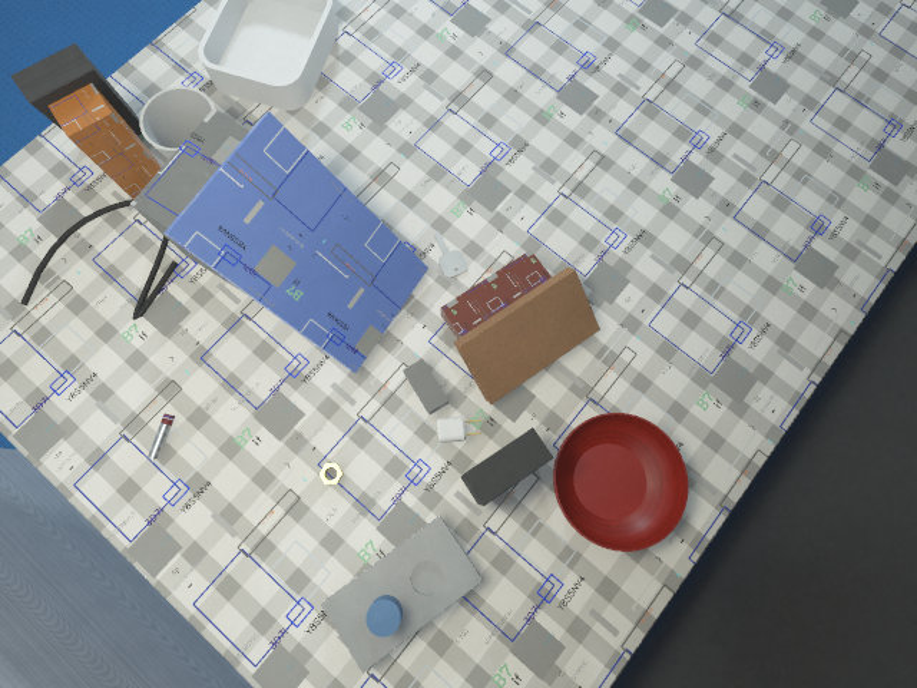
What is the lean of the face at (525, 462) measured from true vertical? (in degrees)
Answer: 90
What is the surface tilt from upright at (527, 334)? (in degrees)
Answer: 53
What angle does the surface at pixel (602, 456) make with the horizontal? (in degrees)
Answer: 0
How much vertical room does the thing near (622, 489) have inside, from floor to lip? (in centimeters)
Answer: 3.6
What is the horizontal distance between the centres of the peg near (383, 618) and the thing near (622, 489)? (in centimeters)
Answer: 24.5
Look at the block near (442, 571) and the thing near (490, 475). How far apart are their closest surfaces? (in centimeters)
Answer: 3.6
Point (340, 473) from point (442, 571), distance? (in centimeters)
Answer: 13.3
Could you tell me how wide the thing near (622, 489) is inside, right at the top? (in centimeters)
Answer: 12.2
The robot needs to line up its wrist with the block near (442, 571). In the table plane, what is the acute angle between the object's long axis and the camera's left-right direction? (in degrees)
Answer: 35
